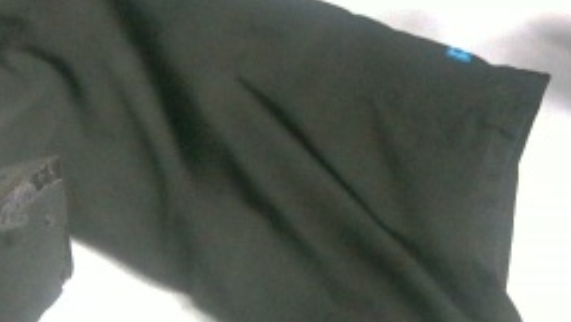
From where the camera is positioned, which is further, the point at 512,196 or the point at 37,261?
the point at 512,196

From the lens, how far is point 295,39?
0.915ft

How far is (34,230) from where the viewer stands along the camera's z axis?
7.6cm

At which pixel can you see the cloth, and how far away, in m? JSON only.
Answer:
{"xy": [247, 134], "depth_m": 0.236}

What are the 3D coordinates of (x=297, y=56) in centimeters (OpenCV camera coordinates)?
(0.6, -5.5, 27.2)

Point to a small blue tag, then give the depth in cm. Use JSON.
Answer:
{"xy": [457, 56], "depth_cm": 27.8}

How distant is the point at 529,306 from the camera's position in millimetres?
214

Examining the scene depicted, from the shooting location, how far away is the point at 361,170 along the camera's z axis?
0.233m

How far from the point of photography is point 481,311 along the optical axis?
8.04 inches

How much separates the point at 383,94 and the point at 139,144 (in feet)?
0.406

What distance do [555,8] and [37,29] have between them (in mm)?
314

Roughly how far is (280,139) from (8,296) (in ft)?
0.571

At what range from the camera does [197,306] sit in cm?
19.1

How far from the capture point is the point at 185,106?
238 mm

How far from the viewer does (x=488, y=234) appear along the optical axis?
227mm

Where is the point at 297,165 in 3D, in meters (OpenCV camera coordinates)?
(0.005, 0.002, 0.230)

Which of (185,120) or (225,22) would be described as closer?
(185,120)

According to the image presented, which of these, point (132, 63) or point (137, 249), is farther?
point (132, 63)
